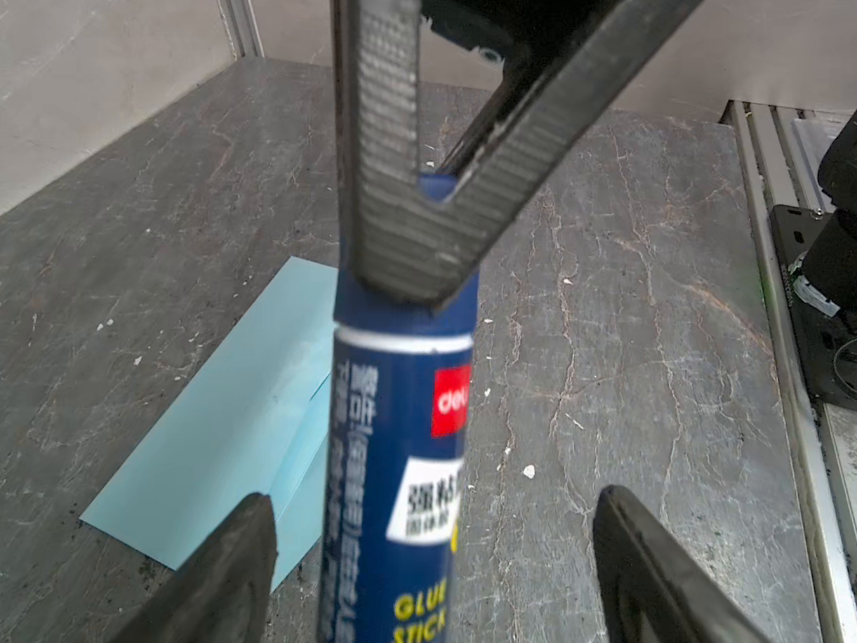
If I pad the canvas so the plain light blue paper envelope at pixel (236,441) ends up centred, which side needs the extra padding, left or right?

Left.

Is a small leftward camera yaw a good way to centre the plain light blue paper envelope at pixel (236,441)?

Yes.

If depth keying removed only the more distant of the small dark blue cap at pixel (367,309) and the plain light blue paper envelope at pixel (236,441), would the plain light blue paper envelope at pixel (236,441) disappear from the picture?

Yes.

Scanning the photo bottom row first and moving up, which gets encountered later, the small dark blue cap at pixel (367,309) or the plain light blue paper envelope at pixel (236,441)?

The small dark blue cap.

